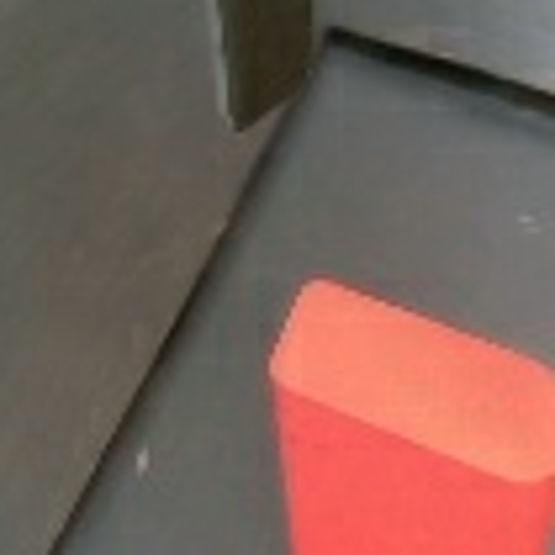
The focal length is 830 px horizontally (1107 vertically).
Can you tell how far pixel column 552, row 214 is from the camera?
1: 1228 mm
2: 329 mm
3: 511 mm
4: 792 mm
2
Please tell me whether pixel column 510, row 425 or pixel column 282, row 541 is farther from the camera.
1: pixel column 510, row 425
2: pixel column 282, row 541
2
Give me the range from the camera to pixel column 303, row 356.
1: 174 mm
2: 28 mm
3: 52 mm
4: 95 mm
1
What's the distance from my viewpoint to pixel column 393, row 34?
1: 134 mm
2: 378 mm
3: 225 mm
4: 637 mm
2
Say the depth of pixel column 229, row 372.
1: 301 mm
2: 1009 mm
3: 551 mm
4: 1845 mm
1
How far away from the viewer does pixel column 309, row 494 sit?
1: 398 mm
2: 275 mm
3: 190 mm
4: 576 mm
3
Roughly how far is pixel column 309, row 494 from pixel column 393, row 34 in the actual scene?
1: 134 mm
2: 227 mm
2
